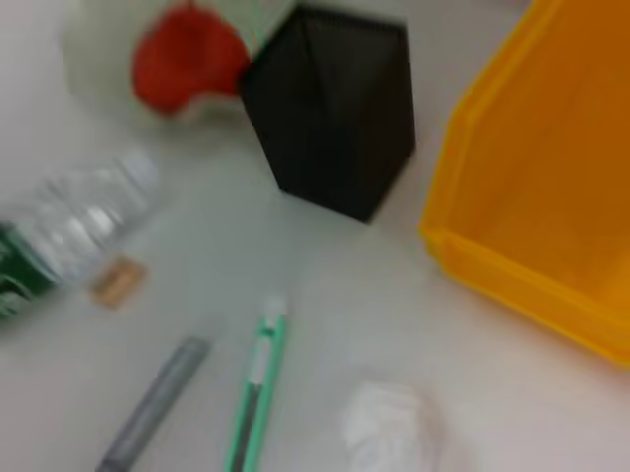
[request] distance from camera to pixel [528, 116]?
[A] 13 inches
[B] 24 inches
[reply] A
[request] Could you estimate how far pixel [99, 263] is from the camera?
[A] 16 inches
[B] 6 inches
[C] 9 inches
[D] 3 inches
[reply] A
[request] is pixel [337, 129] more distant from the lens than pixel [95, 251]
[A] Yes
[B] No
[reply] B
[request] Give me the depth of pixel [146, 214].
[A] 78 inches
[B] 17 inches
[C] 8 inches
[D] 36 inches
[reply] B
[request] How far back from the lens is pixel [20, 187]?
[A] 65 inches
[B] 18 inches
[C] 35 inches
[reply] B
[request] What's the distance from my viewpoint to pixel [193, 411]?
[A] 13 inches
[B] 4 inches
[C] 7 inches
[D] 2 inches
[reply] A
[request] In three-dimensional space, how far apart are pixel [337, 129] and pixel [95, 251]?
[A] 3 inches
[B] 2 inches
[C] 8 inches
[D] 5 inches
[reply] C
